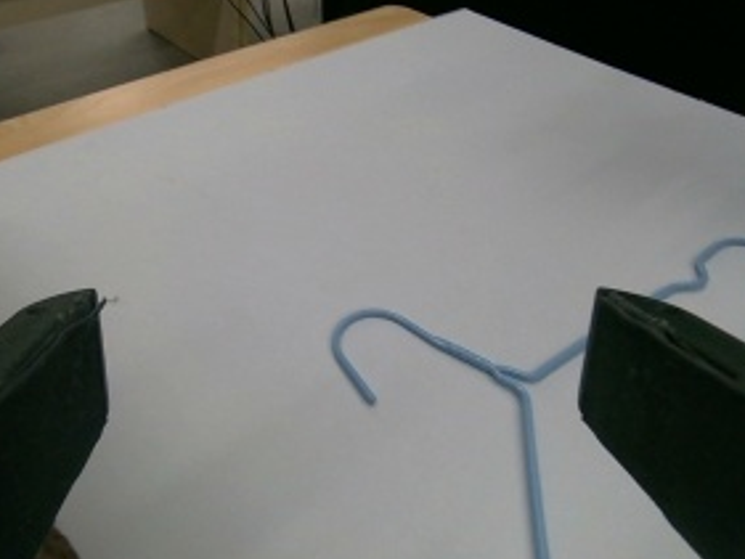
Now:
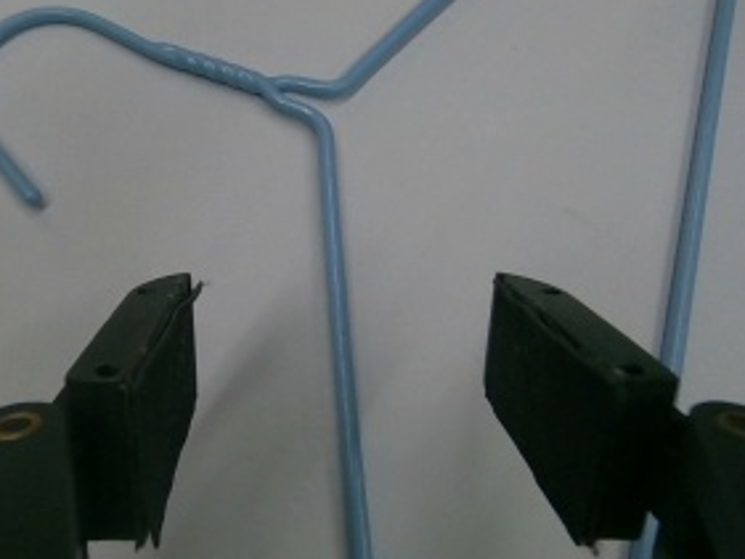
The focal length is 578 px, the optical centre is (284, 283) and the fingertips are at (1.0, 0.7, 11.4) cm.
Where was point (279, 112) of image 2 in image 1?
[500, 383]
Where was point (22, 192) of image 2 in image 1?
[365, 395]
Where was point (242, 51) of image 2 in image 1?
[480, 349]
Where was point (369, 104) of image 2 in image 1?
[550, 388]
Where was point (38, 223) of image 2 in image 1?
[372, 413]
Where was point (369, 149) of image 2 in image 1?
[550, 412]
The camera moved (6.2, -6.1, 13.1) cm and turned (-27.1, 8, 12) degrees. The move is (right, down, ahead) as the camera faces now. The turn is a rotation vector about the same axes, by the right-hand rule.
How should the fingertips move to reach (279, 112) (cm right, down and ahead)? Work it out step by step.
Match in image 1: (500, 383)
Lens distortion: small
With the camera's turn undone = (500, 383) rotated by (27.1, -8, -12) degrees = (406, 66)
Shift in x = 406 - 279 = 127 px
Pixels from centre = 406 - 284 = 122 px
Depth = (focal length * move right - pixels from centre * move ahead) / shift = (578 * 6.2 - 122 * 13.1) / 127 = (3583.6 - 1598.2) / 127 = 1985.4 / 127 = 15.6 cm
Right of the camera = (x - centre x) * depth / focal length = (279 - 284) * 15.6 / 578 = -0.1 cm
Down from the camera = (y - centre y) * depth / focal length = (112 - 283) * 15.6 / 578 = -4.6 cm
Offset = (right, down, depth) - fingertips = (-0.1, -4.6, 15.6) - (1.0, 0.7, 11.4) = (-1.1, -5.3, 4.2) cm
If I closed now, would that point be between the fingertips? no
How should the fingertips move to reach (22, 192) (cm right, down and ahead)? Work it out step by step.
Match in image 1: (365, 395)
Lens distortion: small
With the camera's turn undone = (365, 395) rotated by (27.1, -8, -12) degrees = (276, 106)
Shift in x = 276 - 22 = 254 px
Pixels from centre = 276 - 284 = -8 px
Depth = (focal length * move right - pixels from centre * move ahead) / shift = (578 * 6.2 - (-8) * 13.1) / 254 = (3583.6 - (-104.8)) / 254 = 3688.4 / 254 = 14.5 cm
Right of the camera = (x - centre x) * depth / focal length = (22 - 284) * 14.5 / 578 = -6.6 cm
Down from the camera = (y - centre y) * depth / focal length = (192 - 283) * 14.5 / 578 = -2.3 cm
Offset = (right, down, depth) - fingertips = (-6.6, -2.3, 14.5) - (1.0, 0.7, 11.4) = (-7.6, -3.0, 3.1) cm
If I closed now, would that point be between the fingertips? no
